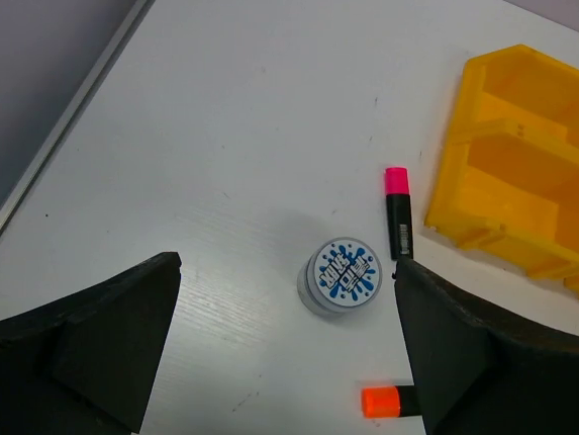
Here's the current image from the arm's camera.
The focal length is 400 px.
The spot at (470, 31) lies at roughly 0.554 meters from the camera.
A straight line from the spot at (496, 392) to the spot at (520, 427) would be 0.007 meters long.
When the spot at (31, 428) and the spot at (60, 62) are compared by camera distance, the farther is the spot at (60, 62).
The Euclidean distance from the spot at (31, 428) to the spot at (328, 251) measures 0.285 meters.
